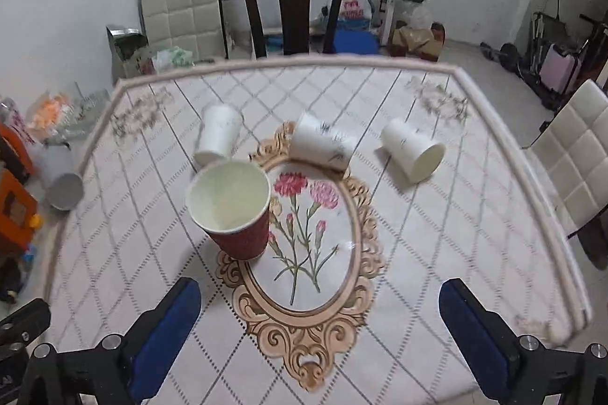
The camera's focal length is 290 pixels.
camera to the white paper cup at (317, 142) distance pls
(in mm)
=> Looks like 403 mm.
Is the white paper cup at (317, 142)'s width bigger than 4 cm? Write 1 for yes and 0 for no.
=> 1
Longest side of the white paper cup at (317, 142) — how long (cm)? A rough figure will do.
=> Estimated 9 cm.
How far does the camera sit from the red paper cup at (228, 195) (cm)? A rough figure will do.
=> The depth is 30 cm.
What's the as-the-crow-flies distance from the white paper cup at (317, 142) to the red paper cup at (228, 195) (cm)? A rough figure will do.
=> About 16 cm, straight-line.
